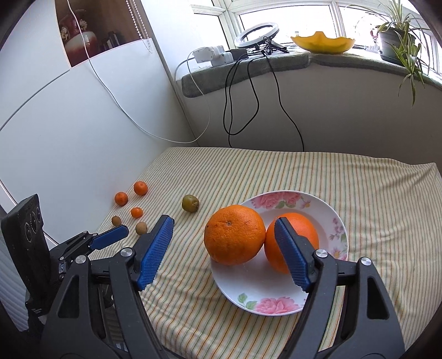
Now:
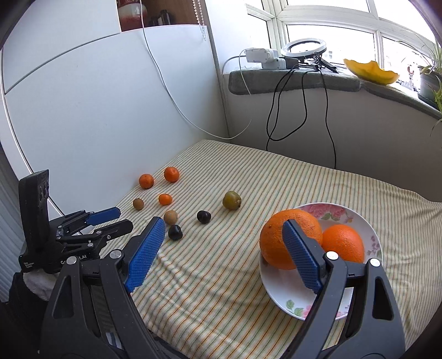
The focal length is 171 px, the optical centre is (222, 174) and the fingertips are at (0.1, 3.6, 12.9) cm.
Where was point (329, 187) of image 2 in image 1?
[288, 172]
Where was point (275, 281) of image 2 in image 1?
[227, 276]
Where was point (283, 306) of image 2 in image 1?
[234, 300]
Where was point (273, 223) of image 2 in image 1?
[209, 222]
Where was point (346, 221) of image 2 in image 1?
[303, 206]
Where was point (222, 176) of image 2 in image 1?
[183, 181]
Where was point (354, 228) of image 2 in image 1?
[312, 213]
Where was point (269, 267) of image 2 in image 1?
[219, 264]
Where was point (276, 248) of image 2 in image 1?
[212, 247]
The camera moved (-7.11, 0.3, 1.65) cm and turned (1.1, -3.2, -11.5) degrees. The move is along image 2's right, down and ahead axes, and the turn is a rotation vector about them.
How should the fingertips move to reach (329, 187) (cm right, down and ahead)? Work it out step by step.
Match in image 1: (288, 172)
Lens distortion: too large to triangulate
Estimated depth ≈ 29.0 cm
Right of the camera ≈ 21.3 cm
Down from the camera ≈ 2.7 cm
From the fingertips = (right, down, depth) - fingertips = (21.3, 2.7, 29.0) - (0.1, 3.6, 12.9) = (21.2, -0.9, 16.1) cm
Would closing now pinch that exact spot? no
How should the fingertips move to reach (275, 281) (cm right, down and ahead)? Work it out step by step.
Match in image 1: (227, 276)
Lens distortion: too large to triangulate
Estimated depth ≈ 16.5 cm
Right of the camera ≈ 6.2 cm
Down from the camera ≈ 12.6 cm
From the fingertips = (right, down, depth) - fingertips = (6.2, 12.6, 16.5) - (0.1, 3.6, 12.9) = (6.1, 9.0, 3.6) cm
Would closing now pinch that exact spot? no
